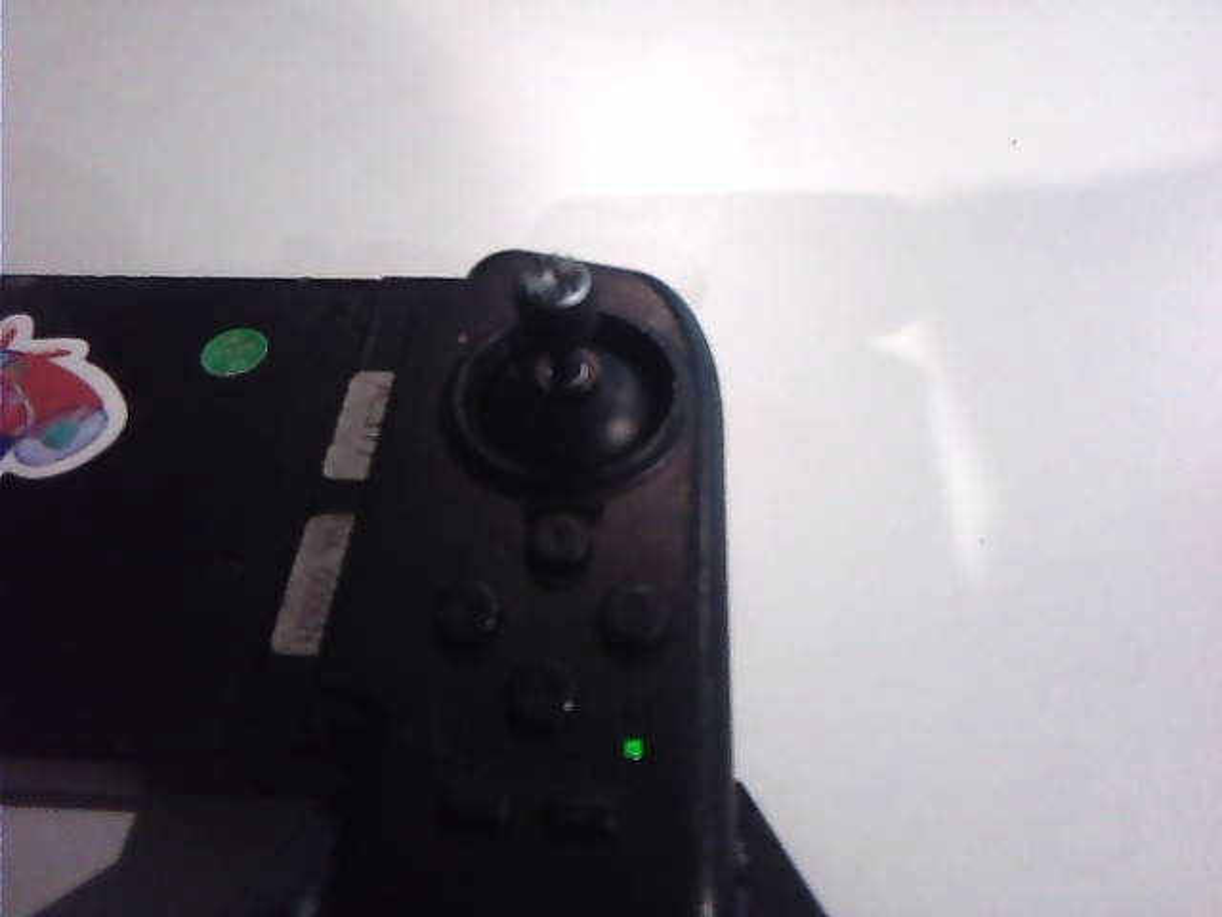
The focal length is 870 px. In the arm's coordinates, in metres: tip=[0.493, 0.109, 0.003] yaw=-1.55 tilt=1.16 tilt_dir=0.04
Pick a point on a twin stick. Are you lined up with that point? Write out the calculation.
Twin stick: pixel (556, 293)
Going straight down, the gripper lands at: (541, 793)
Error right in the picture ~ 0.002 m
Error up in the picture ~ 0.045 m
Picture right, in the arm's axes = (cos(yaw), sin(yaw)) = (cos(-1.55), sin(-1.55)) = (0.021, -1.000)
Picture up, in the arm's axes = (-sin(yaw), cos(yaw)) = (1.000, 0.021)
Move = error right * picture right + error up * picture up = 0.002 * (0.021, -1.000) + 0.045 * (1.000, 0.021) = (0.045, -0.001) m
Goal = tip + move = (0.493, 0.109) + (0.045, -0.001) = (0.538, 0.108) m
Distance to move = sqrt(0.045**2 + (-0.001)**2) = 0.045 m
Lined up (within 0.02 m)? 0.045 >= 0.02, so no
